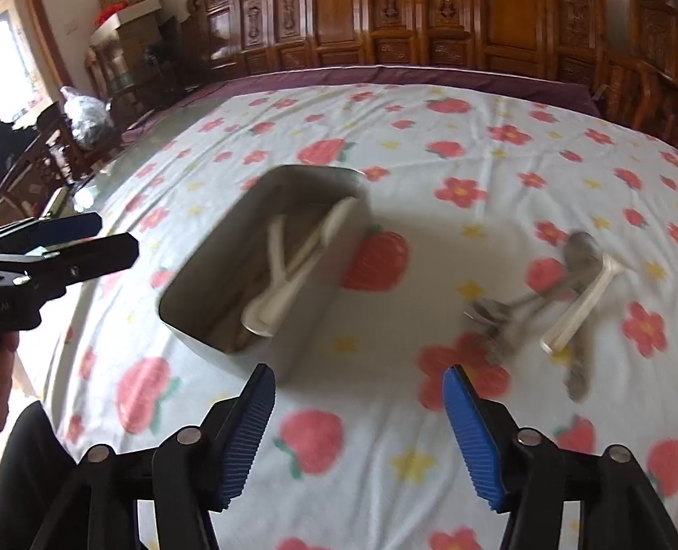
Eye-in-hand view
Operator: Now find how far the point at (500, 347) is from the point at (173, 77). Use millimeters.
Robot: 2055 mm.
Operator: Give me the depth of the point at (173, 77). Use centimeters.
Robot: 148.9 cm.
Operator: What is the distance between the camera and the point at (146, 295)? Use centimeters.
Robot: 33.9 cm.
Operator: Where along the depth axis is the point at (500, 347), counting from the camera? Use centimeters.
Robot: 22.2 cm.
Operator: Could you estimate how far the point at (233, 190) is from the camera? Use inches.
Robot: 17.2 in.
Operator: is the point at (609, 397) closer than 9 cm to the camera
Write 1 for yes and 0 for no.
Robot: 0
